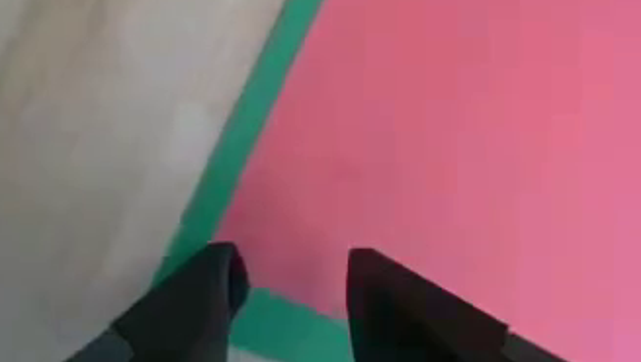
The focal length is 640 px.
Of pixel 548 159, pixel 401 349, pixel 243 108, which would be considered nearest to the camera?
pixel 401 349

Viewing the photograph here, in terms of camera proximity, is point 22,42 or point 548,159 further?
point 548,159

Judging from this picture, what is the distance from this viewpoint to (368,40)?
114mm

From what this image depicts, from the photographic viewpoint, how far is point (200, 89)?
0.328 feet

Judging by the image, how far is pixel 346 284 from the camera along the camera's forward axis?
10.9 cm

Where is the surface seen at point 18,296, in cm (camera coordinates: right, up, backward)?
(-4.5, -1.7, -8.9)

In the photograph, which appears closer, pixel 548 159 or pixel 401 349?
pixel 401 349

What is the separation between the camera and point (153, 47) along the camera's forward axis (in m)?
0.095

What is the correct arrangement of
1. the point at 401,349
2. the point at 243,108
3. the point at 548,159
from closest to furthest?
the point at 401,349 → the point at 243,108 → the point at 548,159

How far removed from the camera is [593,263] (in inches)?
5.72

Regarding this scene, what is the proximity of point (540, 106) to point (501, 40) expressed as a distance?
0.016 m

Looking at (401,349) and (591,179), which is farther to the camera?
(591,179)

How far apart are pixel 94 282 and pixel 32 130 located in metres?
0.025

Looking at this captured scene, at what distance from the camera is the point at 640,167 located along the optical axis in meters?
0.149

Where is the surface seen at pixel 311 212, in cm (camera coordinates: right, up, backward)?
(-0.2, -0.5, -11.2)

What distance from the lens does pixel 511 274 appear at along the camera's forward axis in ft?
0.444

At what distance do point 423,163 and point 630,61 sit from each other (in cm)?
5.7

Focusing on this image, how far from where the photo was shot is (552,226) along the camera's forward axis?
0.458ft

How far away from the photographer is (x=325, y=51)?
111 millimetres

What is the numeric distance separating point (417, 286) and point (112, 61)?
5.5 centimetres

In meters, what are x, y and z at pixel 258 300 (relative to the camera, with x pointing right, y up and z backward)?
(-0.011, -0.020, -0.109)

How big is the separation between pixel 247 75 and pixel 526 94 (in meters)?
0.060
